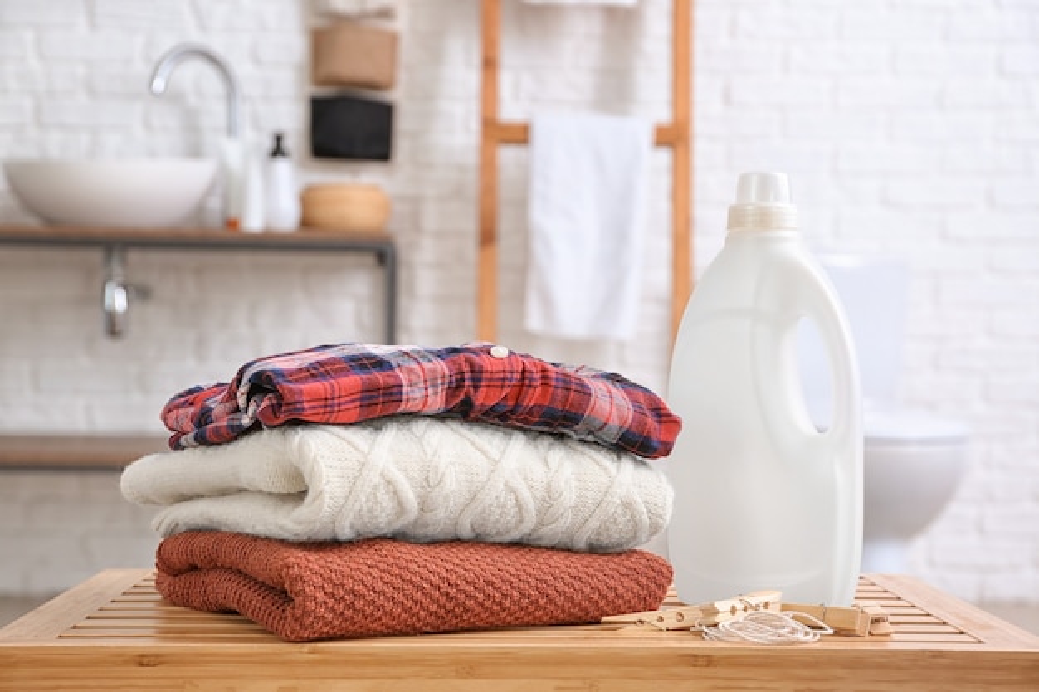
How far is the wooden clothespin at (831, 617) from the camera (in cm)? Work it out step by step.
Edge pixels: (782, 611), (887, 613)
Actual size ≈ 6.3 cm
Apparent size = √((887 - 782)² + (613 - 611)²) = 105 px
Focal length ≈ 1400 px
Distance from the camera = focal length × actual size / apparent size = 1400 × 6.3 / 105 = 84.0 cm
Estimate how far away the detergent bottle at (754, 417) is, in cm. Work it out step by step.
Edge pixels: (765, 172), (765, 591)
Actual size ≈ 27.1 cm
Apparent size = 591 - 172 = 419 px
Distance from the camera = focal length × actual size / apparent size = 1400 × 27.1 / 419 = 90.5 cm
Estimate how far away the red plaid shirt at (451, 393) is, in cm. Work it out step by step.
Edge pixels: (163, 406), (678, 416)
Actual size ≈ 31.0 cm
Apparent size = √((678 - 163)² + (416 - 406)²) = 515 px
Distance from the camera = focal length × actual size / apparent size = 1400 × 31.0 / 515 = 84.3 cm
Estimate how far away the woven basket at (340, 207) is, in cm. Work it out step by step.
Edge pixels: (301, 207), (391, 207)
Actual size ≈ 18.9 cm
Apparent size = 391 - 301 = 90 px
Distance from the camera = focal length × actual size / apparent size = 1400 × 18.9 / 90 = 294.0 cm
